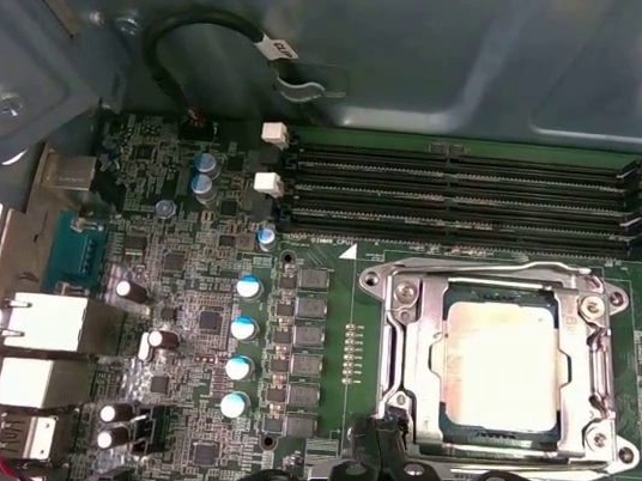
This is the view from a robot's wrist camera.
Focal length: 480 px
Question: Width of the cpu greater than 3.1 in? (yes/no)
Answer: No

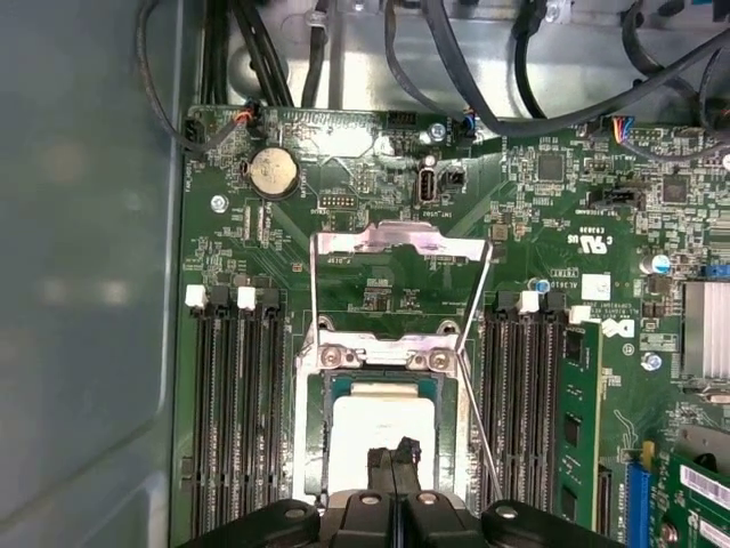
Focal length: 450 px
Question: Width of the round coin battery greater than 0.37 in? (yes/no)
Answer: Yes

